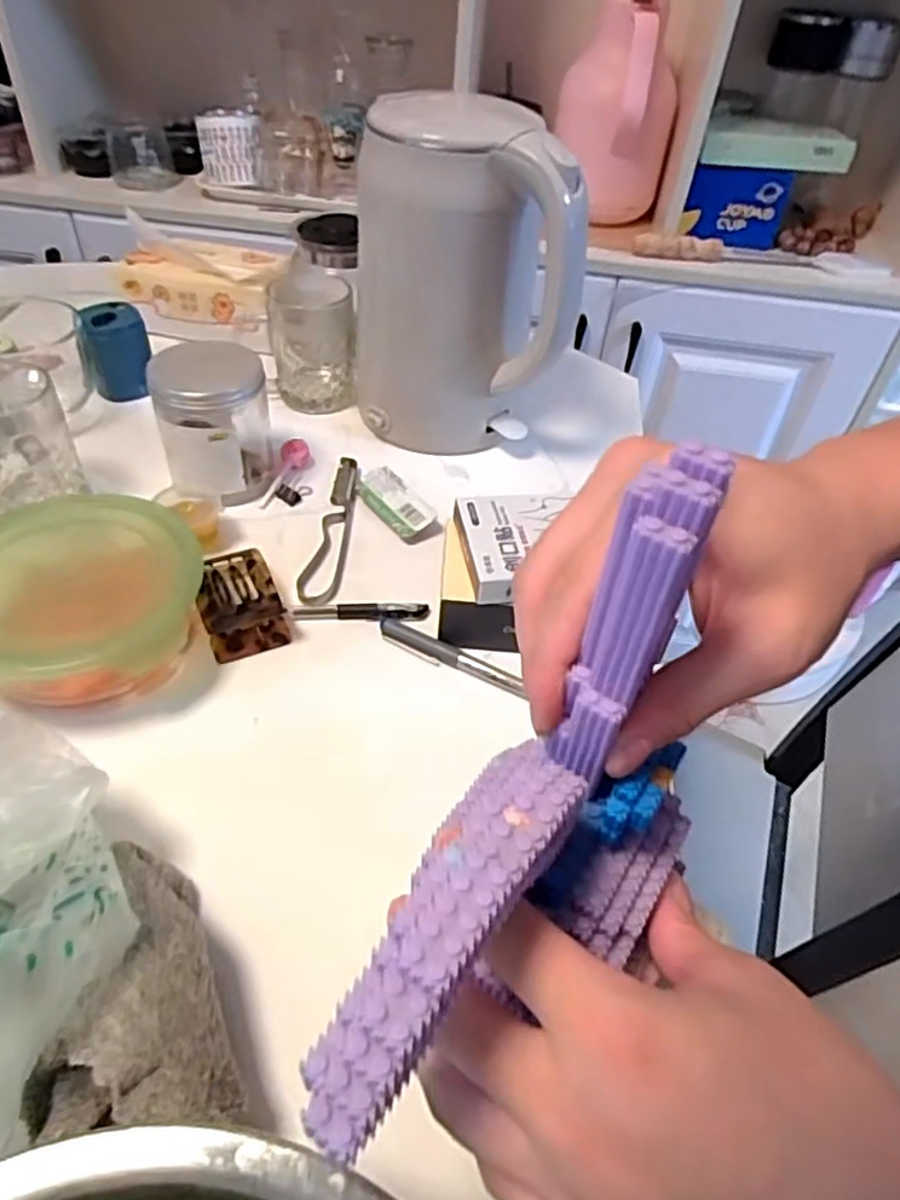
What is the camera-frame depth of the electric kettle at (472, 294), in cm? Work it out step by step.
Opposite edges: (470, 92), (470, 453)
Real span across the view ≈ 29.4 cm
Apparent span = 453 - 92 = 361 px
Focal length ≈ 720 px
Distance = focal length · real span / apparent span = 720 · 29.4 / 361 = 58.6 cm
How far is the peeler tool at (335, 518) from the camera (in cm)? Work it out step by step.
Opposite edges: (357, 461), (304, 606)
Real span across the view ≈ 11.9 cm
Apparent span = √((357 - 304)² + (606 - 461)²) = 154 px
Distance = focal length · real span / apparent span = 720 · 11.9 / 154 = 55.6 cm
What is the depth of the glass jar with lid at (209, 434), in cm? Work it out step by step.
Opposite edges: (221, 340), (221, 506)
Real span across the view ≈ 12.8 cm
Apparent span = 506 - 340 = 166 px
Distance = focal length · real span / apparent span = 720 · 12.8 / 166 = 55.5 cm
